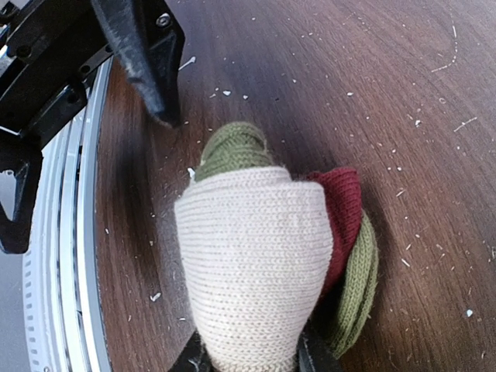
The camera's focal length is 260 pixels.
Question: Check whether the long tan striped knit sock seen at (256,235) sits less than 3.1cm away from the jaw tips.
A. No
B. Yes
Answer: A.

